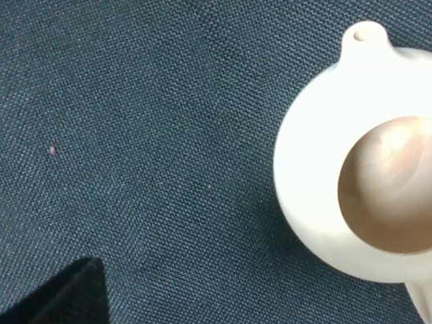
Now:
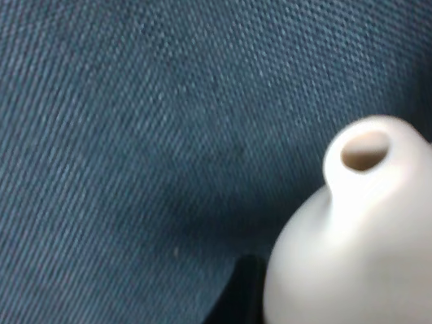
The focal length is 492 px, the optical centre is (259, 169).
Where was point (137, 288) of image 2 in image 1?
[179, 217]
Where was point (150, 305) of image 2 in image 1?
[187, 232]
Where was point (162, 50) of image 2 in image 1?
[210, 33]
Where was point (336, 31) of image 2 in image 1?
[327, 24]
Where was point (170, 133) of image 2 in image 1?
[211, 94]
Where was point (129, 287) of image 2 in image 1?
[173, 216]
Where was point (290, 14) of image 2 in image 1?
[296, 11]
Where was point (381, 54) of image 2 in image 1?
hidden
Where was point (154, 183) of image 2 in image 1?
[197, 131]
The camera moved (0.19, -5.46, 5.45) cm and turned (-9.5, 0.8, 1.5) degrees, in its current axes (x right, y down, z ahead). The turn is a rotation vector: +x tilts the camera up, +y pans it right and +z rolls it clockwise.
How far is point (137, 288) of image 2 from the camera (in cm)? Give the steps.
Match in image 1: (179, 217)
Lens distortion: small
Without the rotation = (179, 217) rotated by (9.5, -0.8, -1.5) degrees = (172, 137)
Disparity in y = 137 − 288 = -151 px
Pixels from centre = 137 − 169 = -32 px
Depth = (focal length × move down − pixels from centre × move ahead) / disparity = (492 × (-5.46) − (-32) × 5.45) / (-151) = (-2686.32 − (-174.4)) / (-151) = -2511.92 / (-151) = 16.6 cm
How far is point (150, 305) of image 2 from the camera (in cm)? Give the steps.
Match in image 1: (187, 232)
Lens distortion: small
Without the rotation = (187, 232) rotated by (9.5, -0.8, -1.5) degrees = (181, 152)
Disparity in y = 152 − 305 = -153 px
Pixels from centre = 152 − 169 = -17 px
Depth = (focal length × move down − pixels from centre × move ahead) / disparity = (492 × (-5.46) − (-17) × 5.45) / (-153) = (-2686.32 − (-92.65)) / (-153) = -2593.67 / (-153) = 17.0 cm
